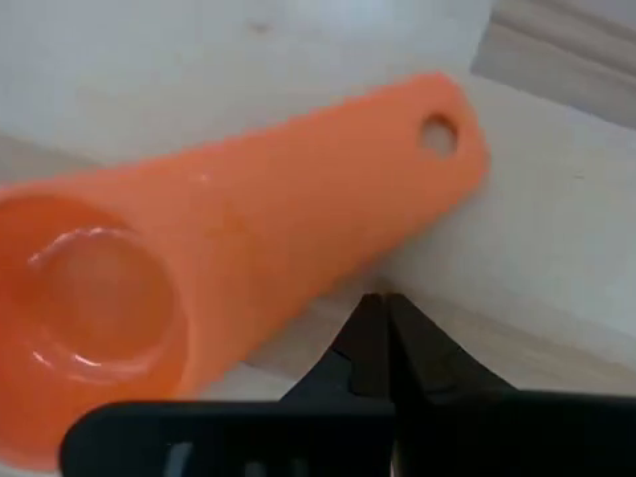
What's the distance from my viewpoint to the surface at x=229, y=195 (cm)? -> 10.0
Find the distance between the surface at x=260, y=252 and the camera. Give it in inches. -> 4.0
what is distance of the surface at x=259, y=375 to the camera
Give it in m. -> 0.119
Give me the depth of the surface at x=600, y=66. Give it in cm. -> 9.6
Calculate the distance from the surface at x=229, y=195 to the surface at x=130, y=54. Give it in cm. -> 4.6
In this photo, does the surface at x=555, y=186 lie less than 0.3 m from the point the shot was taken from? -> yes
